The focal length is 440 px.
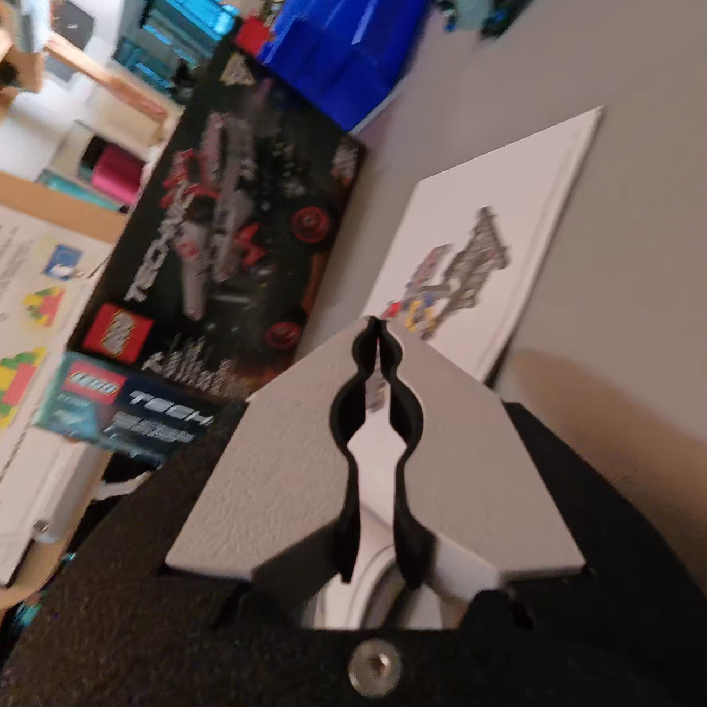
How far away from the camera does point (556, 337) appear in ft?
0.501

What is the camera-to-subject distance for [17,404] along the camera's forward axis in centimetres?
38.2

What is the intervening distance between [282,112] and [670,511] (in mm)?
375

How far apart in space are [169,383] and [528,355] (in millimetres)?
238

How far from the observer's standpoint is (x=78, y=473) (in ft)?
1.180

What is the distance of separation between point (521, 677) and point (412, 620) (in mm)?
124

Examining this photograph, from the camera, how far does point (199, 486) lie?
0.078 metres

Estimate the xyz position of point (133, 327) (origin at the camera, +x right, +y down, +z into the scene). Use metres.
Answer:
(-0.141, -0.016, 0.295)

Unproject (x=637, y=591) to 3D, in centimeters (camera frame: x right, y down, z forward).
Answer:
(4.0, 3.4, 5.8)

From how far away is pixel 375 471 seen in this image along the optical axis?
7.69 inches

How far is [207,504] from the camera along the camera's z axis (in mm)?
75

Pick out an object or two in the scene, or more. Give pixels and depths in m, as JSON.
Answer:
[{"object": "dark lego box", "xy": [225, 254], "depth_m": 0.331}, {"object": "white instruction booklet", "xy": [479, 241], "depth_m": 0.212}]

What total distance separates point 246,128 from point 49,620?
357 mm

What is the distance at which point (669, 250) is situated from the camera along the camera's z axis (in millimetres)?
131

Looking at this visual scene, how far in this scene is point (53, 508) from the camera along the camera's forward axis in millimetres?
347
